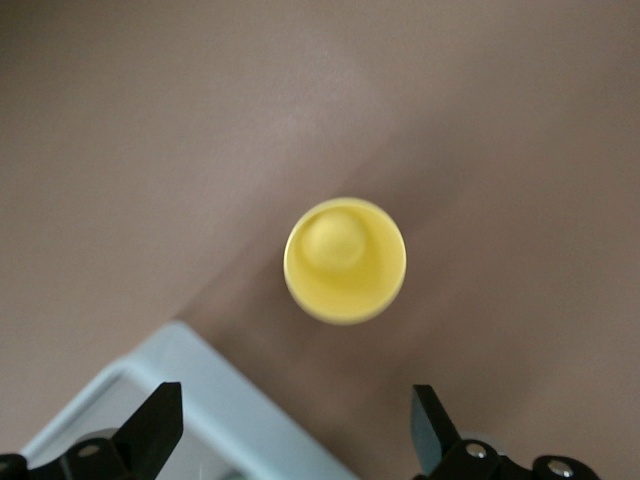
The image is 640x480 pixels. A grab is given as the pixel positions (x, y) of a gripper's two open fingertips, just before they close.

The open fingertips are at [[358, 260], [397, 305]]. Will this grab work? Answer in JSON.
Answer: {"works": true}

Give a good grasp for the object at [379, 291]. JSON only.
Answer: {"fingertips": [[286, 291], [395, 220]]}

